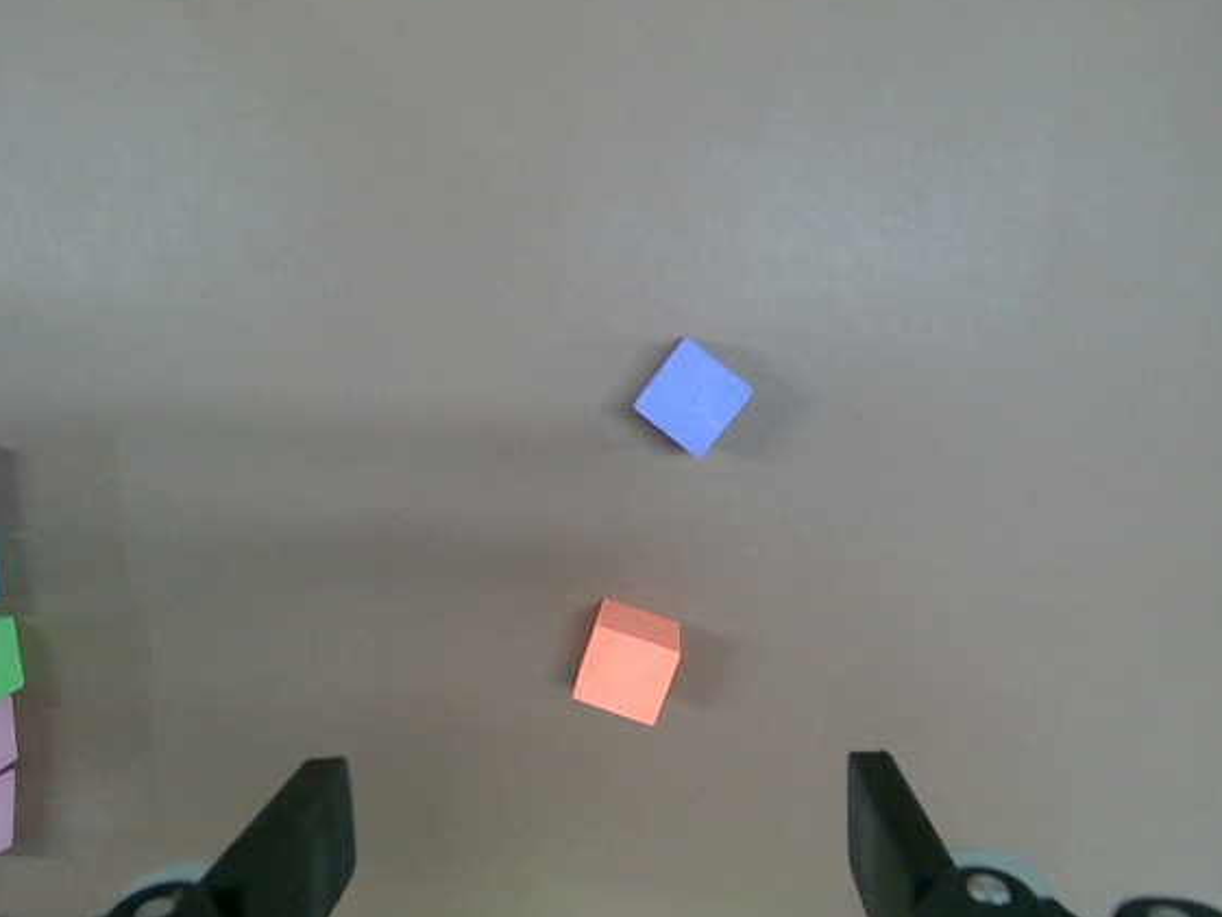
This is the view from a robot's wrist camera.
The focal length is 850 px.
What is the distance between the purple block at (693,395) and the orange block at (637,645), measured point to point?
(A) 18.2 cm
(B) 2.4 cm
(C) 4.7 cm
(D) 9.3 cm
(A)
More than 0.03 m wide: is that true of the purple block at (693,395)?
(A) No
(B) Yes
(B)
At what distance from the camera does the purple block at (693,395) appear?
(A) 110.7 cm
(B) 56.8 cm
(B)
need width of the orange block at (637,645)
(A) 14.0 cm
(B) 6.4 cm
(B)
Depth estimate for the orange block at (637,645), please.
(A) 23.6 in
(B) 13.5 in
(A)
